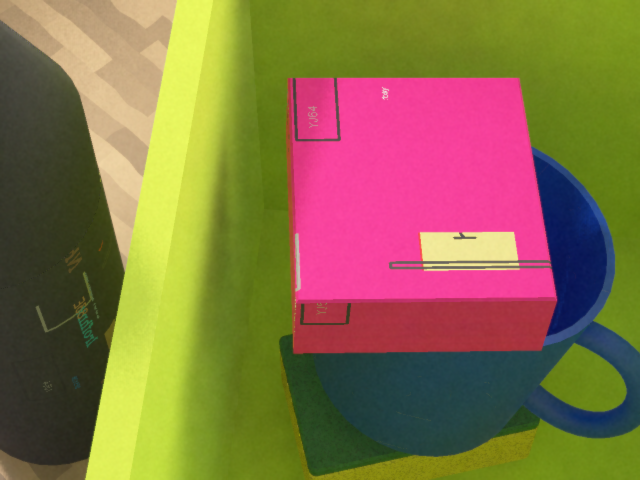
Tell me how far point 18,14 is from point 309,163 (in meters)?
0.314

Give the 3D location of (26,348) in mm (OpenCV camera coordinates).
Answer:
(-103, 38, 492)

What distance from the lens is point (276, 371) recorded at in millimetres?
601

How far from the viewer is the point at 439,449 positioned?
524 millimetres

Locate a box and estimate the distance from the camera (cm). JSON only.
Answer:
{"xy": [414, 217], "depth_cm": 43.3}

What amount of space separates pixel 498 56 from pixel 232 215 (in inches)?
4.63

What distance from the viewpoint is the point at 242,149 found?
53.6 cm

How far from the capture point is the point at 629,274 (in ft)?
2.050

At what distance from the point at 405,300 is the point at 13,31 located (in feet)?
0.470

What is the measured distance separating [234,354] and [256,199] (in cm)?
7.5

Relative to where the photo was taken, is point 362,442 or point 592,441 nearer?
point 362,442

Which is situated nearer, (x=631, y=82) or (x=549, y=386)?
(x=631, y=82)

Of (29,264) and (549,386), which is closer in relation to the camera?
(29,264)

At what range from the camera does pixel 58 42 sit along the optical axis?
27.44 inches

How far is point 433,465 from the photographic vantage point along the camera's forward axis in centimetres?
56.1

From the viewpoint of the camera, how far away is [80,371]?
1.715ft

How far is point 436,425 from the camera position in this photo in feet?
1.661

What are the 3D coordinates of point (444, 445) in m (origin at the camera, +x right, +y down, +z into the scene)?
(0.046, 0.076, 0.521)
